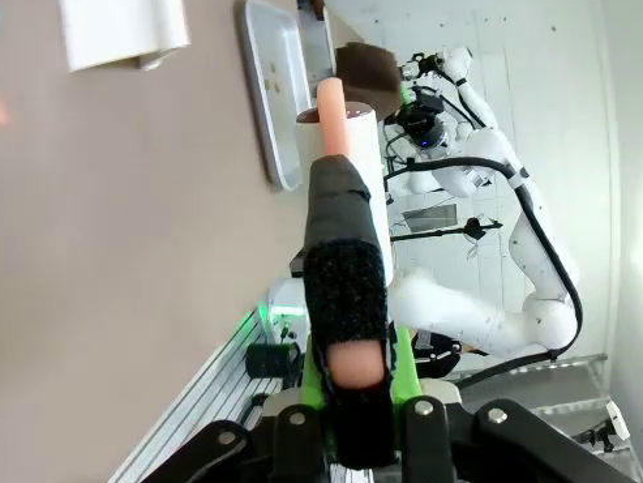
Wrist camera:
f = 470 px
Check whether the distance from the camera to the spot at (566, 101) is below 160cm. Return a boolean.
False
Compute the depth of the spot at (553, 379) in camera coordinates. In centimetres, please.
Estimated at 415.3cm.
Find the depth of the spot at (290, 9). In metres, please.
I'd say 1.050m.
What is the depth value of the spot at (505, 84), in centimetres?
371.4cm.
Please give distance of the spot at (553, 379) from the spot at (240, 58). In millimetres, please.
Around 4514mm, point to point.
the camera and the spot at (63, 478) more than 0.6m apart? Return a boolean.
False
